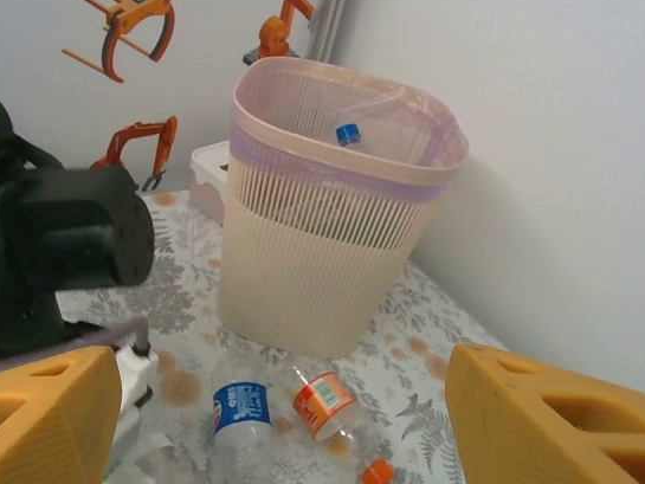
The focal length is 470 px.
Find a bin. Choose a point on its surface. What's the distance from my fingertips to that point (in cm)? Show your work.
Where the fingertips would meet: at (283, 369), depth: about 9.4 cm
Bin: at (327, 236), depth: about 48.5 cm
Forward = object depth - fingertip depth = 48.5 - 9.4 = 39.1 cm
Right of the fingertips: about 4.8 cm
Down from the fingertips: about 0.4 cm
Straight-line distance = sqrt(forward^2 + right^2 + down^2) = sqrt(39.1^2 + 4.8^2 + 0.4^2) = 39.4 cm
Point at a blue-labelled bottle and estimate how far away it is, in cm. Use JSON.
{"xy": [244, 407], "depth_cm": 45.2}
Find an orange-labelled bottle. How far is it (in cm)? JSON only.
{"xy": [324, 404], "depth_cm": 47.5}
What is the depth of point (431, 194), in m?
0.446
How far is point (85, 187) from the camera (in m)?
0.254
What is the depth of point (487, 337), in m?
0.687
